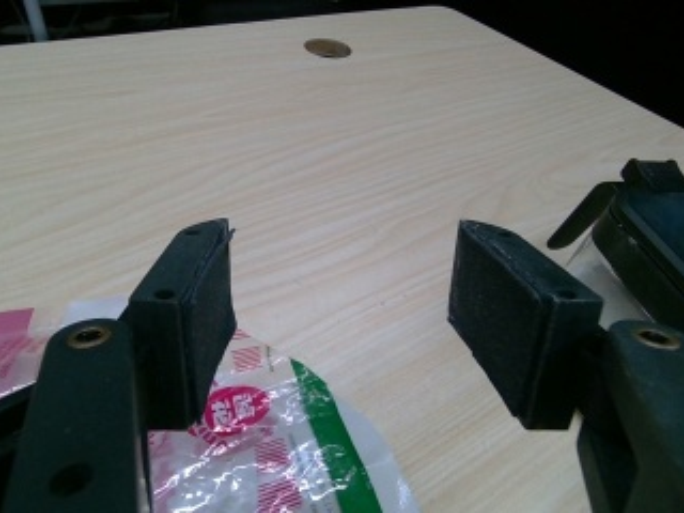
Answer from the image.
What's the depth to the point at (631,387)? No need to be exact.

6 cm

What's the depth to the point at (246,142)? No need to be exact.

34 cm

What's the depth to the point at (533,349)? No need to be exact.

8 cm

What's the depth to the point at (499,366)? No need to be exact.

9 cm

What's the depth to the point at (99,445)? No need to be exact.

5 cm

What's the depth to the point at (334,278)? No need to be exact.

26 cm

